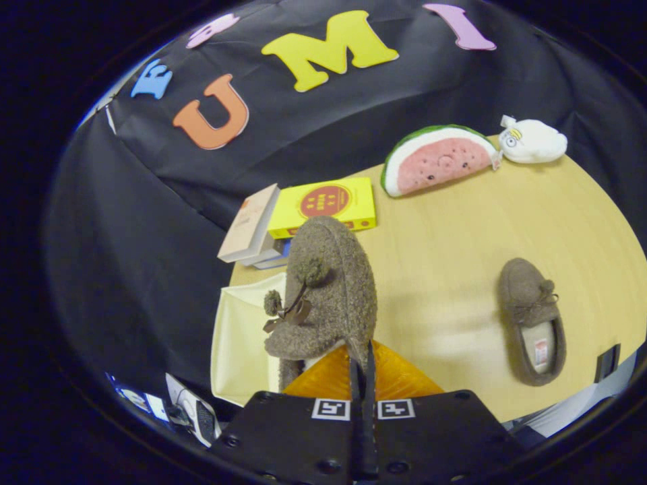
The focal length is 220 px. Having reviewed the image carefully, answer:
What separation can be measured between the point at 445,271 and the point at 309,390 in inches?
13.71

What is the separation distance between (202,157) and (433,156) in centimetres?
90.0

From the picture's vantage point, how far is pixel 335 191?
561 mm

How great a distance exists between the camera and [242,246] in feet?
1.83

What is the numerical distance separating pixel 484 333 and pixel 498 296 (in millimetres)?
75

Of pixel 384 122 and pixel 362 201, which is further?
pixel 384 122

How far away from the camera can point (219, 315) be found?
365 mm

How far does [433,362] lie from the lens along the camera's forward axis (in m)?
0.26

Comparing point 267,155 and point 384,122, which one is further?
point 267,155

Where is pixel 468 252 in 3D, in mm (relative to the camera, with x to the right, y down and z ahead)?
(262, 22, 333)

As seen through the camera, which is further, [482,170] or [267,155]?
[267,155]

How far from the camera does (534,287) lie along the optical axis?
17.0 centimetres

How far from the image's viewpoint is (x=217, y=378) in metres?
0.28

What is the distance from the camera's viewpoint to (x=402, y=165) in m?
0.43

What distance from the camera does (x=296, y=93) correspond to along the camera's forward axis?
1.830 feet

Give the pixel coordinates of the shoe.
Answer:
(329, 289)

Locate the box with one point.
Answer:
(238, 343)

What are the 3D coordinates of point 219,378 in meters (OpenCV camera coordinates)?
(-0.210, 0.273, 0.278)

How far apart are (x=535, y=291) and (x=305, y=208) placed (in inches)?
20.28
